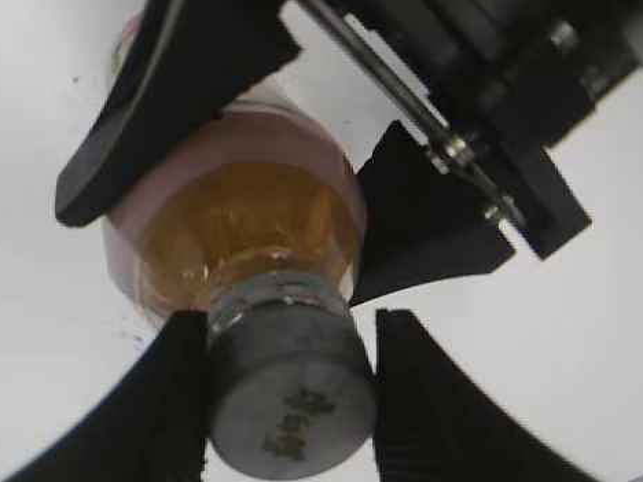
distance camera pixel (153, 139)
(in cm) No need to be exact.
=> 14 cm.
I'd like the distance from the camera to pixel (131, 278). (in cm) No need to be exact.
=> 14 cm.
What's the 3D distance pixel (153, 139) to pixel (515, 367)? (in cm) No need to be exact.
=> 36 cm.
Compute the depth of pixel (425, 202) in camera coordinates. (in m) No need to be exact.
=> 0.18 m.
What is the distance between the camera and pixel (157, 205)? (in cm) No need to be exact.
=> 14 cm.
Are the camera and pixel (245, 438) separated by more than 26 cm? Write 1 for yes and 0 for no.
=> 0
